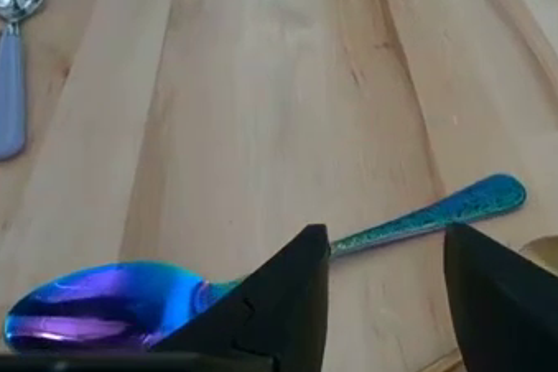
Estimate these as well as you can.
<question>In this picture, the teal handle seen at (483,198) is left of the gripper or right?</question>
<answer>Right.</answer>
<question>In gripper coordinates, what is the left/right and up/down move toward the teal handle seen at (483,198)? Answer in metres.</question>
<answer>Shift 0.051 m to the right and 0.049 m down.</answer>
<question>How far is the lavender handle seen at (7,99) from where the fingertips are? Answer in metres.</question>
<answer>Close to 0.244 m.</answer>
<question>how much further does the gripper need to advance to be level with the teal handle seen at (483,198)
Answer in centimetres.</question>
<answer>Roughly 12.2 cm.</answer>
